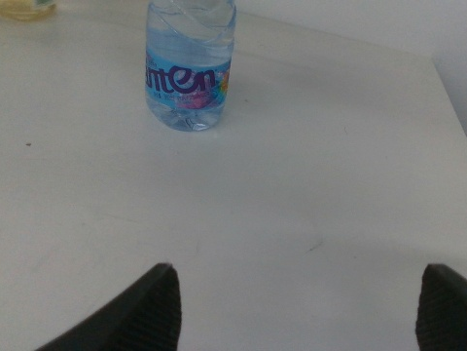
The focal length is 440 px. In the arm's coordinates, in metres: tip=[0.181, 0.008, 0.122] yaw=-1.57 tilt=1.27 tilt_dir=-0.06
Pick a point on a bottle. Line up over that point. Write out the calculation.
Bottle: pixel (192, 24)
Spot straight below the gripper: below the image
Offset right in the image ≈ -0.068 m
Offset up in the image ≈ 0.244 m
Image right, in the arm's axes = (cos(yaw), sin(yaw)) = (cos(-1.57), sin(-1.57)) = (0.001, -1.000)
Image up, in the arm's axes = (-sin(yaw), cos(yaw)) = (1.000, 0.001)
Move = offset right × image right + offset up × image up = -0.068 × (0.001, -1.000) + 0.244 × (1.000, 0.001) = (0.244, 0.068) m
Goal = tip + move = (0.181, 0.008) + (0.244, 0.068) = (0.425, 0.076) m
Distance to move = √(0.244² + 0.068²) = 0.253 m
Lined up before moving (within 0.02 m)? 0.253 ≥ 0.02, so no
